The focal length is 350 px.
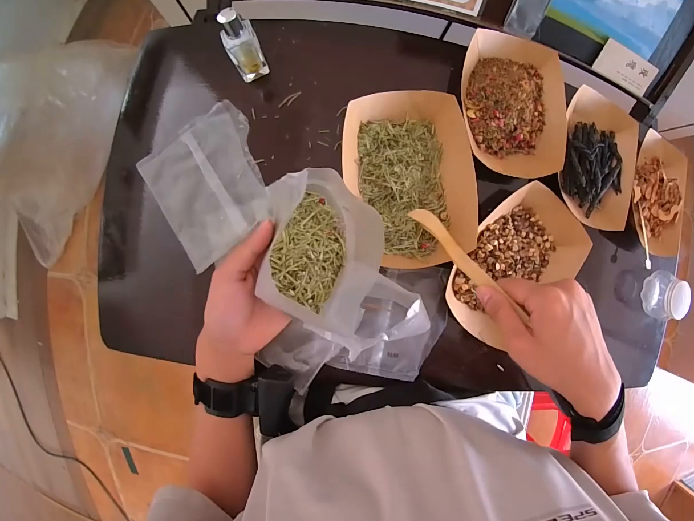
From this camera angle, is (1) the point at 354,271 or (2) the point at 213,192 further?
(2) the point at 213,192

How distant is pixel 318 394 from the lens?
38.0 cm

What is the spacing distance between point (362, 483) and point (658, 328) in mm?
489

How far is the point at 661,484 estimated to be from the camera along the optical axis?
1127 millimetres

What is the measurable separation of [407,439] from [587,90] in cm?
43.7

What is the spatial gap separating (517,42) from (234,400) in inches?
18.96

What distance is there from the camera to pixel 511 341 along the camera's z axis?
0.236 meters

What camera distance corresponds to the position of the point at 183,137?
33.2 centimetres

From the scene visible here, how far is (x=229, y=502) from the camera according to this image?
0.920ft

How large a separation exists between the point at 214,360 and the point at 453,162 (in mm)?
297

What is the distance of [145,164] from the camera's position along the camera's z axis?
0.327 m

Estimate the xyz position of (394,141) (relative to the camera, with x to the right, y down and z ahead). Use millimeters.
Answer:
(44, -119, 334)

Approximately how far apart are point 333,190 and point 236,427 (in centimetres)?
24.6

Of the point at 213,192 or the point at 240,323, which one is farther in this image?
the point at 213,192

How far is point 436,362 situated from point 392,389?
5.9cm

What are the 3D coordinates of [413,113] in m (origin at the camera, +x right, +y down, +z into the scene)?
(0.063, -0.151, 0.331)

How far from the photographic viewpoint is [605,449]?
20.3cm

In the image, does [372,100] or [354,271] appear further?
[372,100]

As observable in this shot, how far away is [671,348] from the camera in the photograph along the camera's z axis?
3.423ft

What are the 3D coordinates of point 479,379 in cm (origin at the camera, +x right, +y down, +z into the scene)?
(15.2, 13.7, 36.9)

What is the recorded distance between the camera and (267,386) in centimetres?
31.0
